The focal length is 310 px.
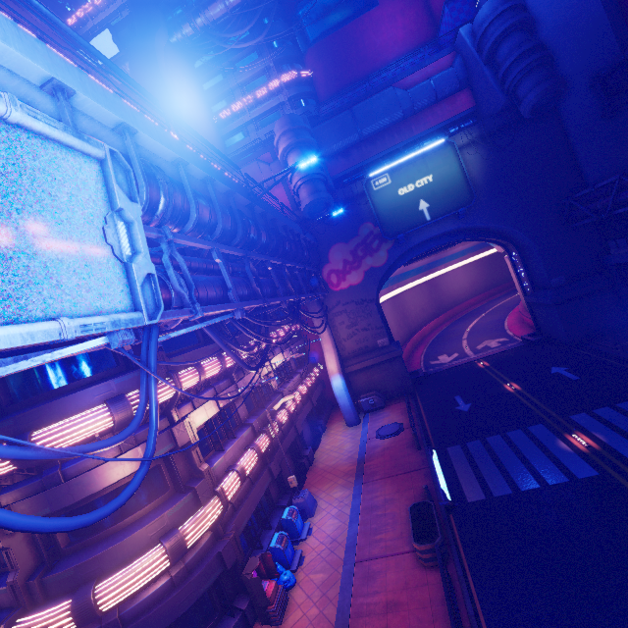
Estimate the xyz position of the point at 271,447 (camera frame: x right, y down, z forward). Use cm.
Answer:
(-246, 771, 1808)

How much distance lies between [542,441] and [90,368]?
64.4 feet

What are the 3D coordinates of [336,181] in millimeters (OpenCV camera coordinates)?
(2139, -12882, 30422)

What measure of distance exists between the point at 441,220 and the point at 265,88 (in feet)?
89.3

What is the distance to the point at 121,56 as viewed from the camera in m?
35.6

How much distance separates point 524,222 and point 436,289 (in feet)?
101

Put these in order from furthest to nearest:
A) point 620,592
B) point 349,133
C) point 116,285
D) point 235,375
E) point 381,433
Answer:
point 349,133
point 381,433
point 235,375
point 620,592
point 116,285

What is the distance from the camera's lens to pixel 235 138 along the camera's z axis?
39656mm

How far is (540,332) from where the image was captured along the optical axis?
29.4 metres

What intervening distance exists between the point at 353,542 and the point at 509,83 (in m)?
29.3

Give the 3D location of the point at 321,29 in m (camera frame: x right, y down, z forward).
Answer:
(0.86, -33.30, 36.81)

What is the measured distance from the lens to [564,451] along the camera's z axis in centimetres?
1398

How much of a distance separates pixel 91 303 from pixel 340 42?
4490 centimetres

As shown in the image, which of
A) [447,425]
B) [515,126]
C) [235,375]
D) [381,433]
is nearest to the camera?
[235,375]

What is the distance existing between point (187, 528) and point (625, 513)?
47.1 ft

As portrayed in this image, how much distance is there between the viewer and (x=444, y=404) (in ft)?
75.9

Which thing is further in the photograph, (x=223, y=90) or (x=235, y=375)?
(x=223, y=90)

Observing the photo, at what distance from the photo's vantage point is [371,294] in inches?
1094

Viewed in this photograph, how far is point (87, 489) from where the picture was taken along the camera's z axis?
369 inches

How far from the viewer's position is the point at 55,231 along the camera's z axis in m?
4.28

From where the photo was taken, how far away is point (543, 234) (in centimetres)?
2459

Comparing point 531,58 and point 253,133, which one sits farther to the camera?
point 253,133

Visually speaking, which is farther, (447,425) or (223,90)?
(223,90)
